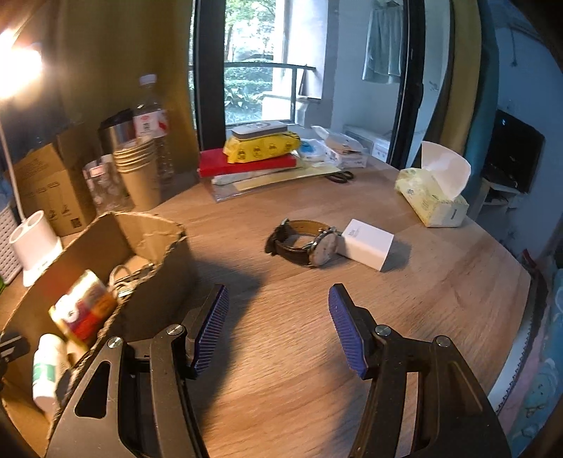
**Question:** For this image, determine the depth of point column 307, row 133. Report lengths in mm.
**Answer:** 2074 mm

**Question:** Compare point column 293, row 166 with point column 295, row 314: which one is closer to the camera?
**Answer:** point column 295, row 314

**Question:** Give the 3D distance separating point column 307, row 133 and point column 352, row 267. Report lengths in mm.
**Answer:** 2127 mm

